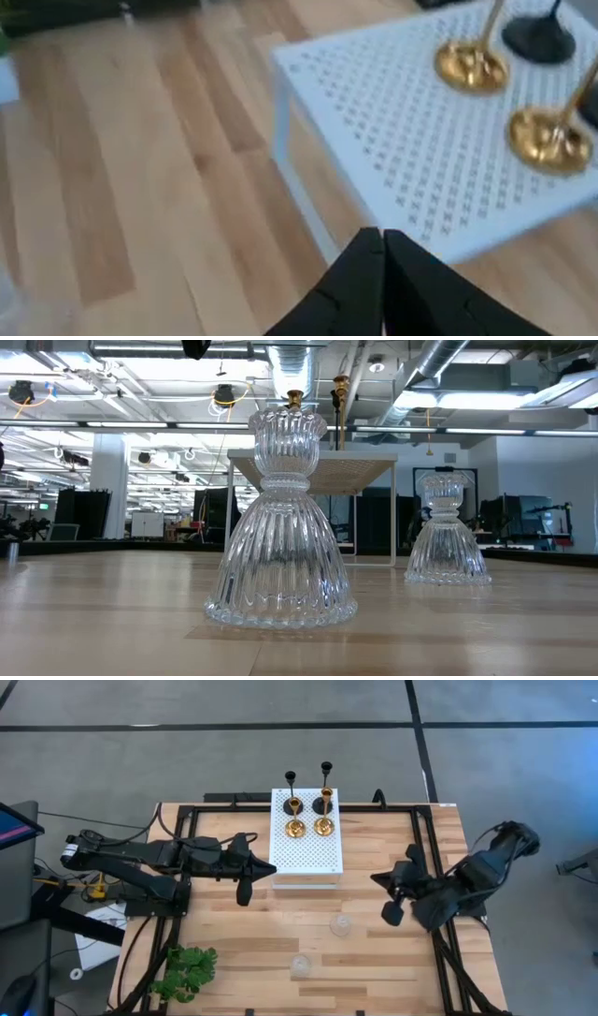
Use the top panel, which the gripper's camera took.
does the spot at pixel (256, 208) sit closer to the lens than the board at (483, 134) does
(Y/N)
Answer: N
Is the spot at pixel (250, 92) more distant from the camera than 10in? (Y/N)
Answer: Y
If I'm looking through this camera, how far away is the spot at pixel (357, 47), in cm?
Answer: 42.5
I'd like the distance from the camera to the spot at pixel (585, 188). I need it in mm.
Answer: 338
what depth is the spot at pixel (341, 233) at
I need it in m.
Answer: 0.487
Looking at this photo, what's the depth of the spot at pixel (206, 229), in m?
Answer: 0.486
